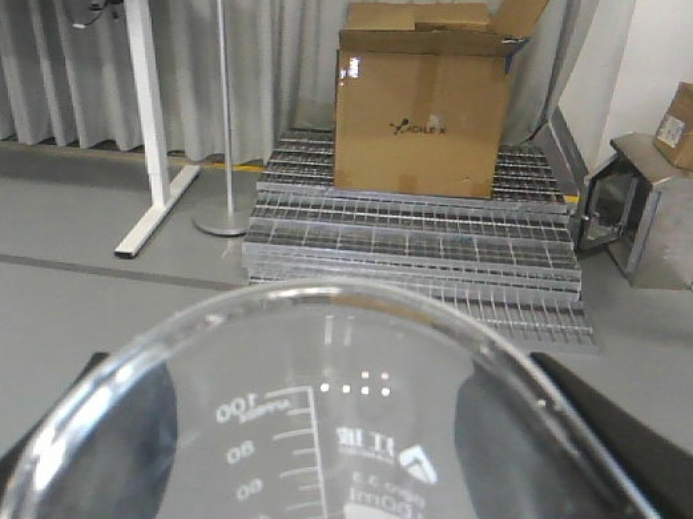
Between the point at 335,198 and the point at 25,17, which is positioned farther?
the point at 25,17

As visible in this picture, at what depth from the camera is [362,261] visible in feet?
6.218

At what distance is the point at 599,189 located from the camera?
2.058 metres

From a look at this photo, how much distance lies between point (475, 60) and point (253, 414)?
72.15 inches

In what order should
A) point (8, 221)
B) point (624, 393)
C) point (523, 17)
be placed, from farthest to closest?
point (8, 221) → point (523, 17) → point (624, 393)

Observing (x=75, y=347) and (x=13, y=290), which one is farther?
(x=13, y=290)

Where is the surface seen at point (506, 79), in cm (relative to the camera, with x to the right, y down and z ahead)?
(44.3, -50.3, 182.8)

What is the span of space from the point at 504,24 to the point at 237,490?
6.851 ft

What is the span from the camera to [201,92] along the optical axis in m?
2.514

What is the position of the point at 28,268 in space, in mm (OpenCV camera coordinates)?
(-971, 26, 1984)

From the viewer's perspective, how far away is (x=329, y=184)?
2094 mm

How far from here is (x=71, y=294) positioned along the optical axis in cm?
188.1

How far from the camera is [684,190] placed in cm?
188.1

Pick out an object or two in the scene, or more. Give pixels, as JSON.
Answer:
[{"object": "clear glass beaker", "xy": [322, 447]}]

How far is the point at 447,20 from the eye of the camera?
217.3 centimetres

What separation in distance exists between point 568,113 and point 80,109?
195.3cm

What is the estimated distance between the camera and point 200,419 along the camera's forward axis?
0.353ft

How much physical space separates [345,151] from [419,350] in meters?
1.889
